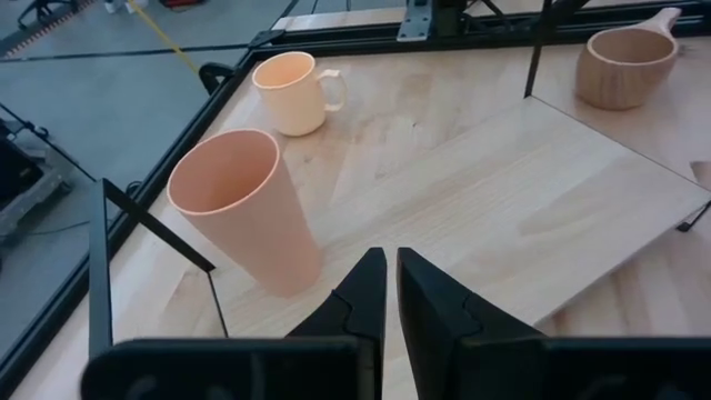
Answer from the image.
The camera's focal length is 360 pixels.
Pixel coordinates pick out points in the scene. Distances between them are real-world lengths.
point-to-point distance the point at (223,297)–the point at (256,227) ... 126 millimeters
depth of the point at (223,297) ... 322 millimeters
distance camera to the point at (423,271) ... 87 millimeters
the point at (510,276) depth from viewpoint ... 283 millimeters
